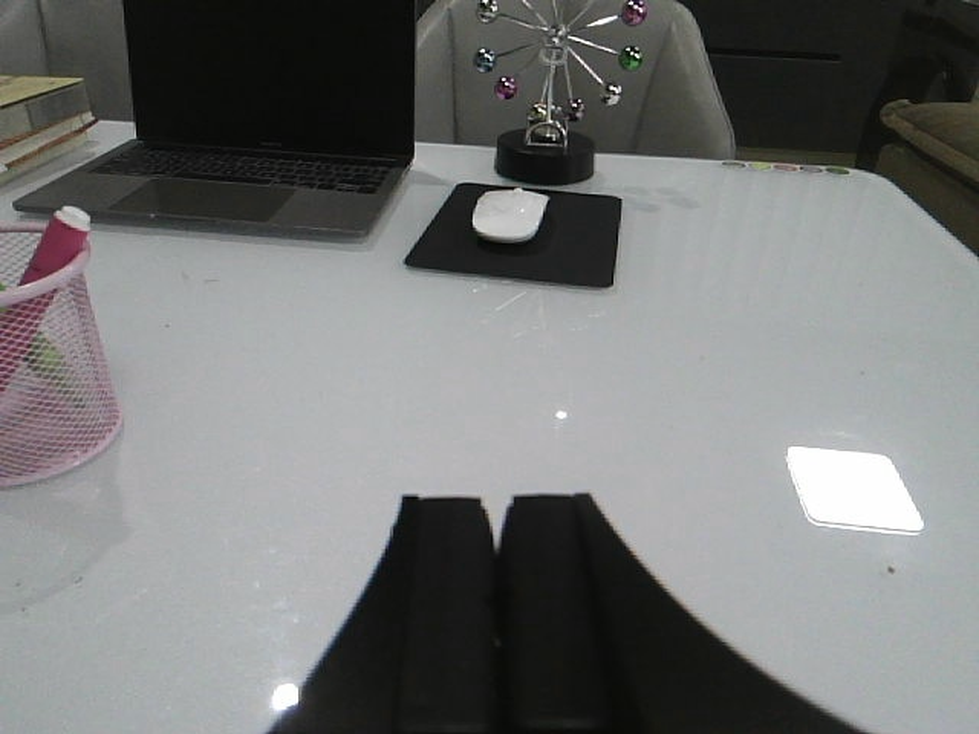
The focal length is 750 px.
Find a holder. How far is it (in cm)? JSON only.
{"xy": [54, 369], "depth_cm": 35.4}
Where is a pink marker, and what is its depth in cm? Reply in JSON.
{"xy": [57, 246], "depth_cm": 34.5}
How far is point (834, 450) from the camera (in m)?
0.408
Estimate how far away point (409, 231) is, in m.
0.650
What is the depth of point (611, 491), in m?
0.372
